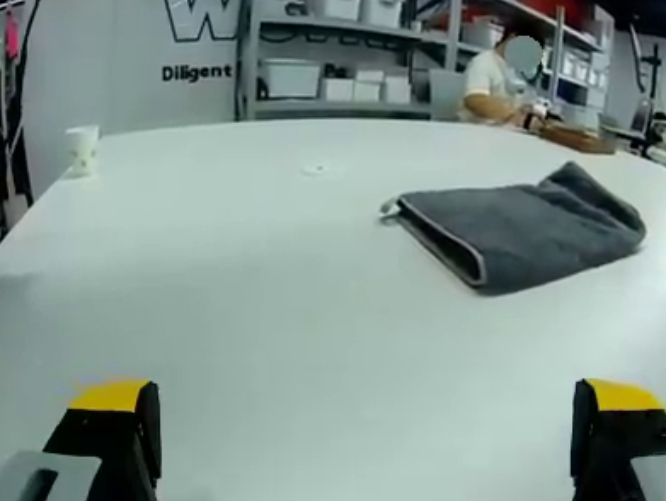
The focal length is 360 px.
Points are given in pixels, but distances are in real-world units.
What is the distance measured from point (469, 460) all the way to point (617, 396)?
0.307ft

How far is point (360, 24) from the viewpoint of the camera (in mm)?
1983

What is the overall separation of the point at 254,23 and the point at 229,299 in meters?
2.023

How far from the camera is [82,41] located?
68.41 inches

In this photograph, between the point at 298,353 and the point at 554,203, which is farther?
the point at 554,203

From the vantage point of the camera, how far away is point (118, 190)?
1.579 ft

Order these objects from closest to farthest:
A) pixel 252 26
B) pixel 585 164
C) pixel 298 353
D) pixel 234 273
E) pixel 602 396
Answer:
pixel 602 396 → pixel 298 353 → pixel 234 273 → pixel 585 164 → pixel 252 26

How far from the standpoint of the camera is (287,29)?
238.2 centimetres

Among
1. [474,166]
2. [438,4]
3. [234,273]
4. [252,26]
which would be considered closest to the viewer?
[234,273]

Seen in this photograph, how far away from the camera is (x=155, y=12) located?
192.7cm

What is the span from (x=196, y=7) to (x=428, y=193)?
2.581 metres

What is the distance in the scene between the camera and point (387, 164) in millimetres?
654

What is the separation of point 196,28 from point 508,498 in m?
2.844

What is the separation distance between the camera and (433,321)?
254 millimetres

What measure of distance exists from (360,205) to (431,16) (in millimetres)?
3237

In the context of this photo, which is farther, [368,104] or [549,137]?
[368,104]

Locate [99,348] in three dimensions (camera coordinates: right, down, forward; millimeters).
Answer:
(-160, 69, 203)

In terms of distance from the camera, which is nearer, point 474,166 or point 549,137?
point 474,166

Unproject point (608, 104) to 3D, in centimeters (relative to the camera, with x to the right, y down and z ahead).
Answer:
(440.8, -229.3, 419.3)

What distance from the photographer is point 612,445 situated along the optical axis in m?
0.063

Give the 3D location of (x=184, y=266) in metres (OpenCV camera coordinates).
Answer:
(-0.133, 0.016, 0.305)

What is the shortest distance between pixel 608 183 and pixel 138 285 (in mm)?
982

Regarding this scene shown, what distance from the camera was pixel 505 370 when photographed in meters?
0.205
